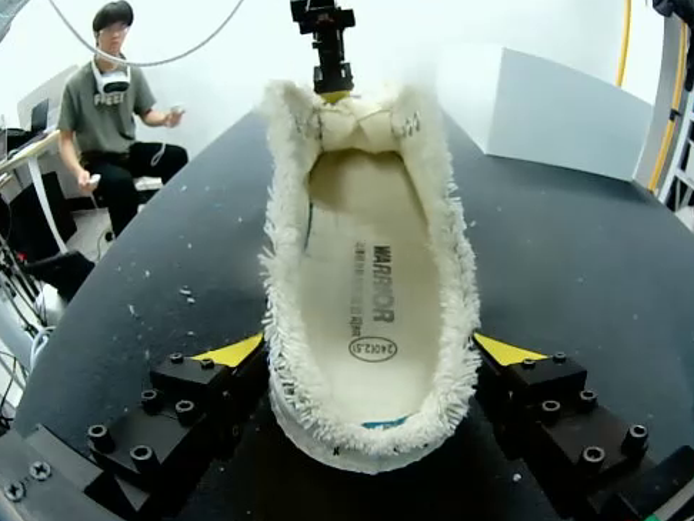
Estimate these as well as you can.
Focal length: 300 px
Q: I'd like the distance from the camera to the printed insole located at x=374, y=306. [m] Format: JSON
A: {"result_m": 0.123}
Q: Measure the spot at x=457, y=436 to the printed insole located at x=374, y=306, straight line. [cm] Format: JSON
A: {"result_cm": 6.4}
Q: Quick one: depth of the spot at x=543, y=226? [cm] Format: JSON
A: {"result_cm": 20.9}
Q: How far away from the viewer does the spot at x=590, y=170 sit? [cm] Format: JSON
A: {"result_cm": 32.2}
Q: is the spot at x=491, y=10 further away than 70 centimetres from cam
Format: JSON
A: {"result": true}
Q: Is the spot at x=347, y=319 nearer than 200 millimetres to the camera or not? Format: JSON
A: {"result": true}
